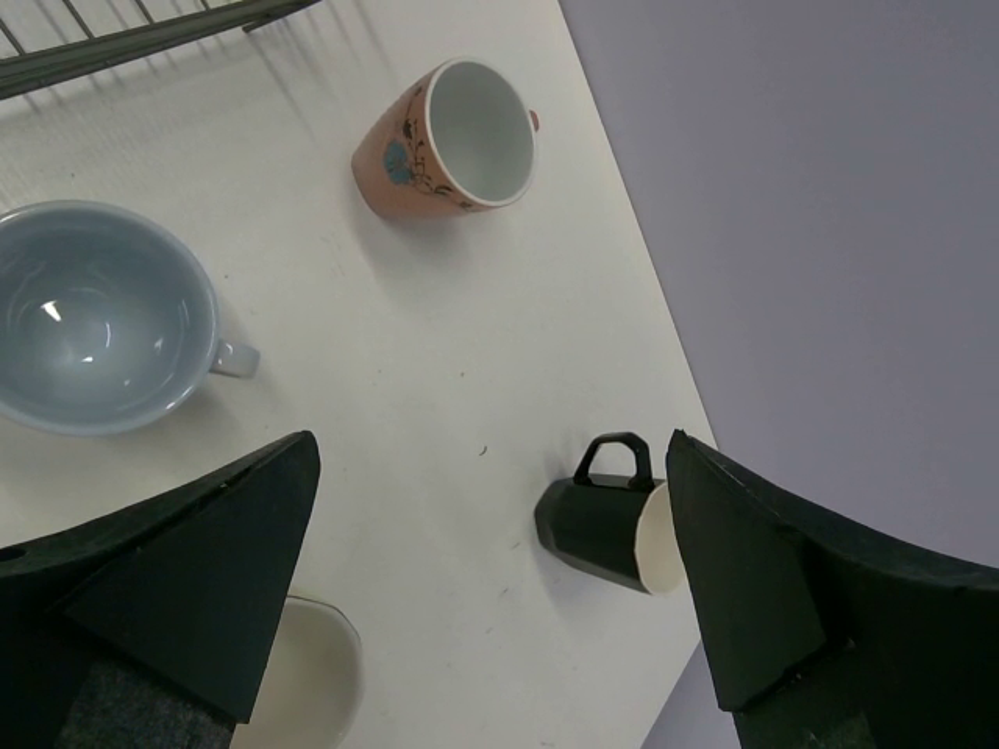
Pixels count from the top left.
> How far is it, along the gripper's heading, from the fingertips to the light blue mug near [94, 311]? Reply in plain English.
Around 4.6 in to go.
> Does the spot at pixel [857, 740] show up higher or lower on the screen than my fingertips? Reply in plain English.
In the image, the spot at pixel [857, 740] appears lower than the fingertips.
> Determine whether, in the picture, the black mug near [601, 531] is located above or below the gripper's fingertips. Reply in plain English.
In the picture, the black mug near [601, 531] is below the gripper's fingertips.
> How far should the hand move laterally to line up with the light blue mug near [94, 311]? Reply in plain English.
From here, 7.4 in to the left.
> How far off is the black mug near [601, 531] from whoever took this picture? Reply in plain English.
Looks like 17.5 in.
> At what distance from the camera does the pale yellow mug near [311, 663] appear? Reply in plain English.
The depth is 10.9 in.
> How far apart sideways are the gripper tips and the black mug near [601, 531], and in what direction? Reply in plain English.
Roughly 2.7 in to the right.
